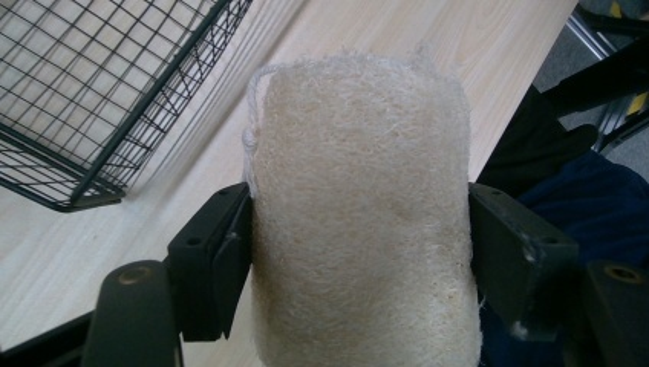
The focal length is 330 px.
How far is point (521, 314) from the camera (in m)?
0.068
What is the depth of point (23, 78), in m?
0.186
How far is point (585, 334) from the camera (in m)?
0.060
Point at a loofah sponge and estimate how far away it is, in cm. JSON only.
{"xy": [357, 133], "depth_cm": 7.9}
